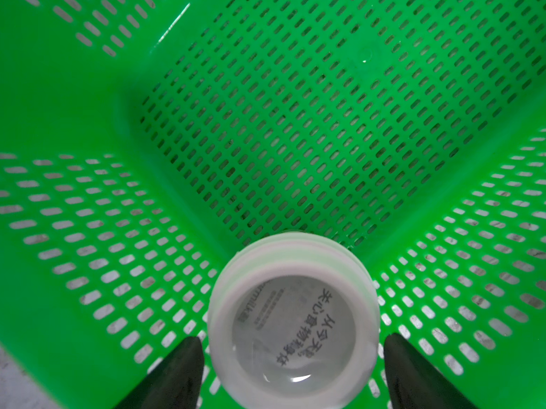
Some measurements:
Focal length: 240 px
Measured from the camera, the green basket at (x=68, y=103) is 14.1 cm away.
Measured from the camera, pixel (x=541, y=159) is 11.9 cm away.
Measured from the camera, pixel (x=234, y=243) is 16.8 cm away.
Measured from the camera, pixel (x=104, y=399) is 8.7 cm away.
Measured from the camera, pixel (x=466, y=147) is 14.5 cm away.
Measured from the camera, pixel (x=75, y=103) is 14.4 cm away.
